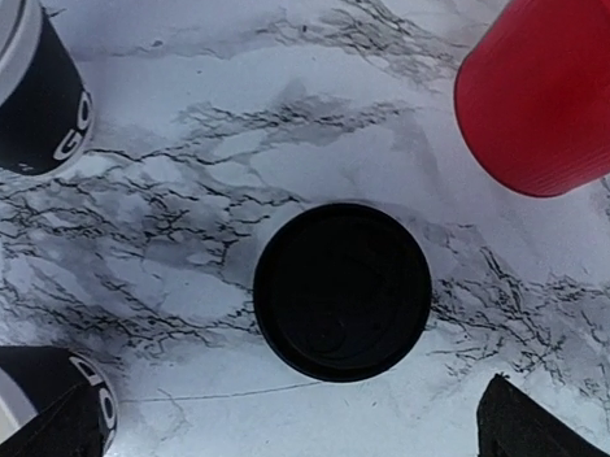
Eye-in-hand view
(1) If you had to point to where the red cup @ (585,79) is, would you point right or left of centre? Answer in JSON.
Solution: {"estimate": "right"}
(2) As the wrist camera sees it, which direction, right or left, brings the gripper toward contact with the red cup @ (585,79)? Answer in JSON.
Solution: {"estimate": "right"}
